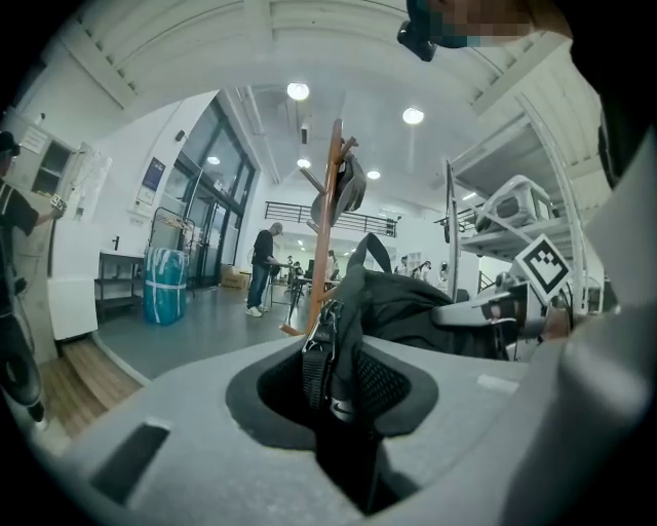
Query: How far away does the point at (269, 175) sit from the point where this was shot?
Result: 5951 millimetres
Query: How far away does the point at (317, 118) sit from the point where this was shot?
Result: 3588 millimetres
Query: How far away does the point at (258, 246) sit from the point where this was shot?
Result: 2532 millimetres
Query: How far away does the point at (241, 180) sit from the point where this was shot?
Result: 4631 millimetres
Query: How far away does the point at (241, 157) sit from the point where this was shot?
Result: 4236 millimetres
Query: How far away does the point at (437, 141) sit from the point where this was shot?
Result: 3518 millimetres
